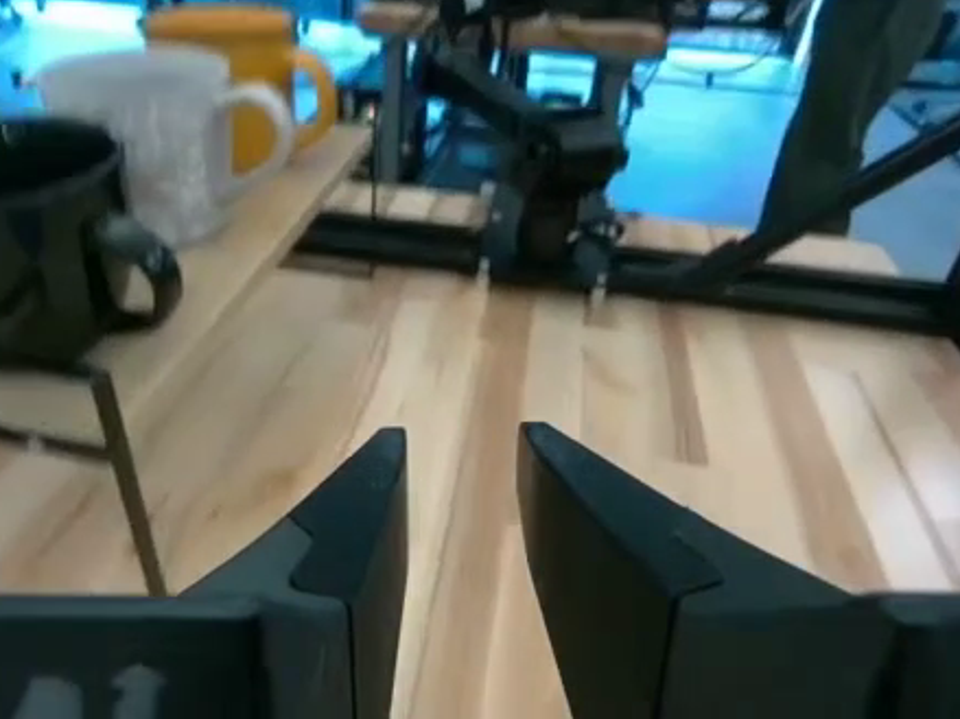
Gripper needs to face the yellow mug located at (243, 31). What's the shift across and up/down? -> 112 mm to the left, 84 mm up
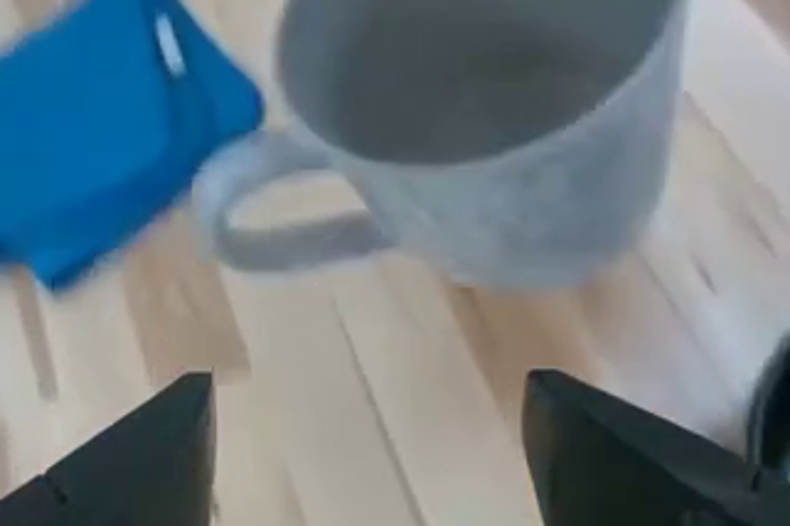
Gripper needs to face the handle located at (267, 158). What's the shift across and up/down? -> 18 mm to the left, 8 mm up
